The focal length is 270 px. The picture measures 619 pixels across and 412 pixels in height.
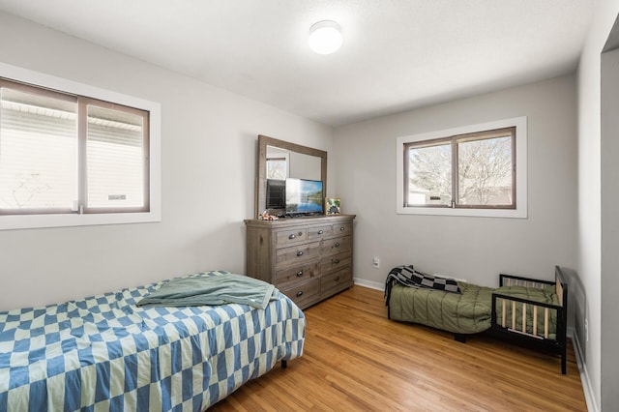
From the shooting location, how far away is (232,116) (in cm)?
295

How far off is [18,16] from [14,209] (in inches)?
49.5

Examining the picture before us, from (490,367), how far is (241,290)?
201 cm

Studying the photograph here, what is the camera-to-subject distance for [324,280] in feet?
11.1

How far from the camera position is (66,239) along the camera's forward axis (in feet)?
6.30

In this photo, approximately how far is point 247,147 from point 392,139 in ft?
6.43

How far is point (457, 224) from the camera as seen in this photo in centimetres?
314

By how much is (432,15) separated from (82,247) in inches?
115

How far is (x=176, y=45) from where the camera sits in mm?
2061

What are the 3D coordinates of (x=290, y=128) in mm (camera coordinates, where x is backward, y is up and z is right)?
(-3598, 1048, -254)

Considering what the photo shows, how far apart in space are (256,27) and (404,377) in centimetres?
268

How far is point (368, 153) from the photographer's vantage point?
12.8 ft

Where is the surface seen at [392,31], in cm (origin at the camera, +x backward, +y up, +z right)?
(-185, 121, 57)

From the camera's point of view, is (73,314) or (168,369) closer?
(168,369)

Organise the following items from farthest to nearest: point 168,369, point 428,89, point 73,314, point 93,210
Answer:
point 428,89
point 93,210
point 73,314
point 168,369

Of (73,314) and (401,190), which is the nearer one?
(73,314)

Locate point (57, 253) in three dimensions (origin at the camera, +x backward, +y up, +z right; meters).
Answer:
(-1.89, -0.34, -1.78)

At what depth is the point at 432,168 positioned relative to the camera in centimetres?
338

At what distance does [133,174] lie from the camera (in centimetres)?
227

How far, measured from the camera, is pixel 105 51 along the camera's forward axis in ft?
6.84

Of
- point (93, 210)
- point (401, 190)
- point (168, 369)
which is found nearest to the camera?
point (168, 369)

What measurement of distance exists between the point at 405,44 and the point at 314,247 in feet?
7.30

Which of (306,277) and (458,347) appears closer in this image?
(458,347)
